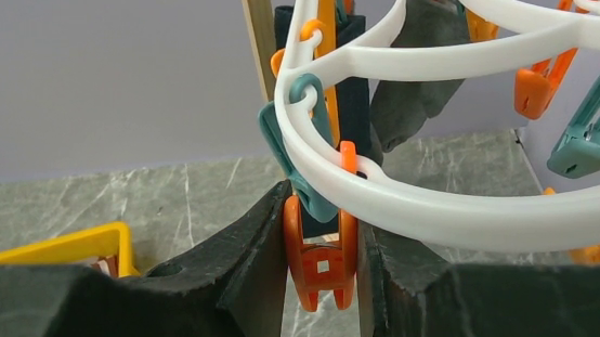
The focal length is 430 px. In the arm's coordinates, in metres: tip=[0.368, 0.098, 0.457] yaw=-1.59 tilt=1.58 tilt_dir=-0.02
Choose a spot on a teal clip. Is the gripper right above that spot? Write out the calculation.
Teal clip: at (581, 154)
Where the gripper would land: (322, 193)
Error right in the image ≈ 0.100 m
Error up in the image ≈ 0.020 m
Image right, in the arm's axes = (cos(yaw), sin(yaw)) = (cos(-1.59), sin(-1.59)) = (-0.019, -1.000)
Image up, in the arm's axes = (-sin(yaw), cos(yaw)) = (1.000, -0.019)
Move = error right × image right + error up × image up = 0.100 × (-0.019, -1.000) + 0.020 × (1.000, -0.019) = (0.018, -0.100) m
Goal = tip + move = (0.368, 0.098) + (0.018, -0.100) = (0.386, -0.002) m
Distance to move = √(0.018² + (-0.100)²) = 0.102 m
Lined up (within 0.02 m)? 0.102 ≥ 0.02, so no
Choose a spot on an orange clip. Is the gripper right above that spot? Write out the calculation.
Orange clip: at (323, 267)
Where the gripper would land: (322, 193)
Error right in the image ≈ 0.000 m
Error up in the image ≈ -0.024 m
Image right, in the arm's axes = (cos(yaw), sin(yaw)) = (cos(-1.59), sin(-1.59)) = (-0.019, -1.000)
Image up, in the arm's axes = (-sin(yaw), cos(yaw)) = (1.000, -0.019)
Move = error right × image right + error up × image up = 0.000 × (-0.019, -1.000) + (-0.024) × (1.000, -0.019) = (-0.024, 0.000) m
Goal = tip + move = (0.368, 0.098) + (-0.024, 0.000) = (0.344, 0.098) m
Distance to move = √((-0.024)² + 0.000²) = 0.024 m
Lined up (within 0.02 m)? 0.024 ≥ 0.02, so no
